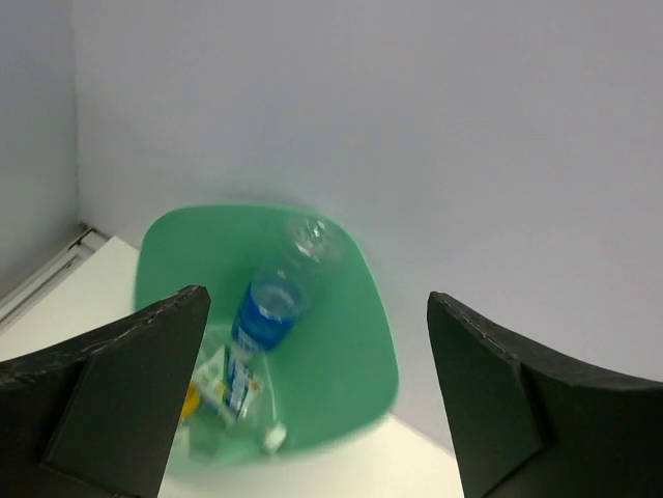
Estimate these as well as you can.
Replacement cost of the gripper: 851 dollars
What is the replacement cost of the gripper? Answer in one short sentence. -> The replacement cost of the gripper is 851 dollars.
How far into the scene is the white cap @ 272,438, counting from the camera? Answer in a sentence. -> It's roughly 18.9 inches from the lens.
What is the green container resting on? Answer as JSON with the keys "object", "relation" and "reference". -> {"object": "green container", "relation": "on", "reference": "white surface"}
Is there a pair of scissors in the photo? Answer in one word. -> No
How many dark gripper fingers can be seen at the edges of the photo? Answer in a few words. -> Two gripper fingers
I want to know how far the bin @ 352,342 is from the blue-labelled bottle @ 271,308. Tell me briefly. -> Estimated: 4.4 inches.
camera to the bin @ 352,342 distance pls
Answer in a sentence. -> It's roughly 16.1 inches from the lens.
